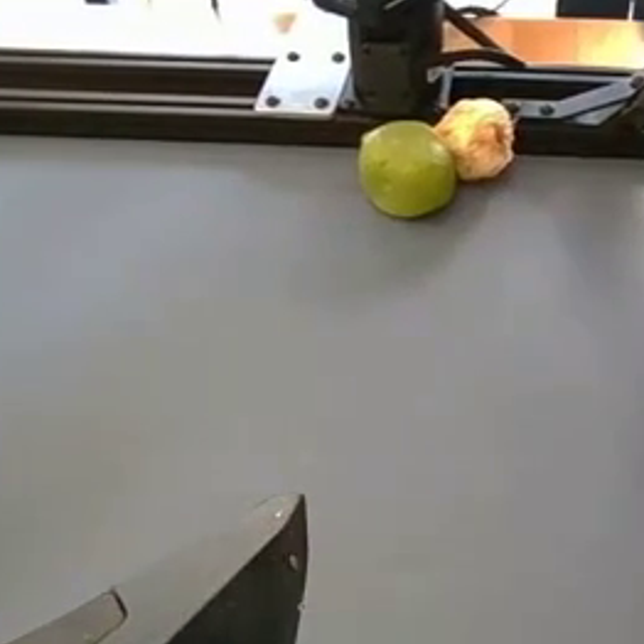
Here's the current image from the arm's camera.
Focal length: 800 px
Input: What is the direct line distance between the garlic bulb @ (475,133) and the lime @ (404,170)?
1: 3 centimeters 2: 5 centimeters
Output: 2
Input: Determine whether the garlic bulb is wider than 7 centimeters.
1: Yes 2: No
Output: 2
